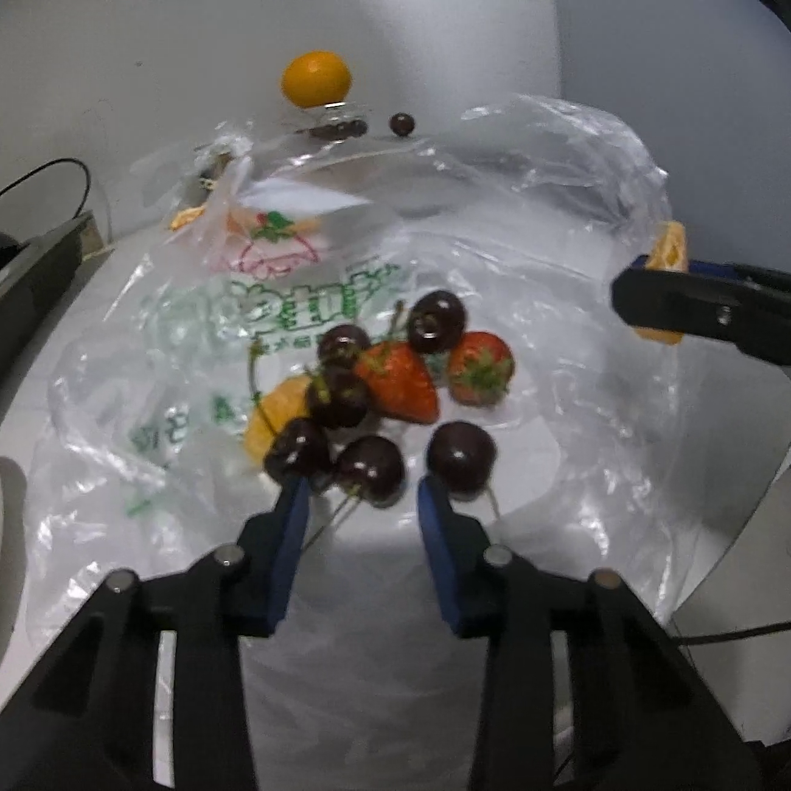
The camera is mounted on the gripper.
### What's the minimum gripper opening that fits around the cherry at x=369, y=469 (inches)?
1.0 inches

